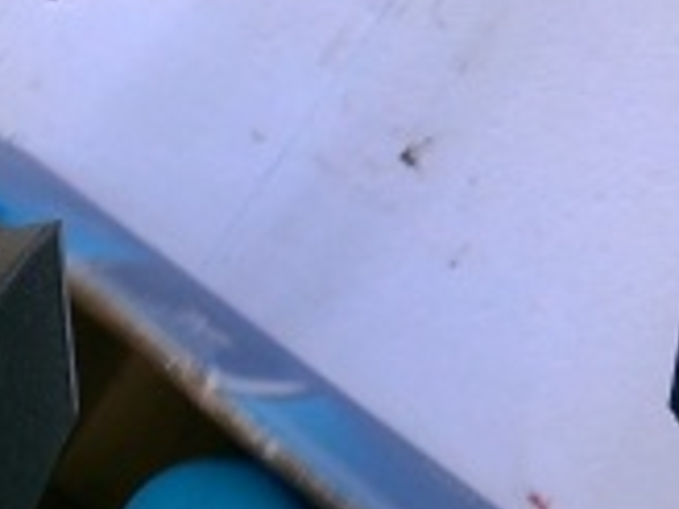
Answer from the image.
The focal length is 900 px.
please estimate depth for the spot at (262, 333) Roughly 0.332 m
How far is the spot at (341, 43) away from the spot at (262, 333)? Roughly 0.113 m
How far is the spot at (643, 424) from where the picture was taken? Roughly 0.326 m
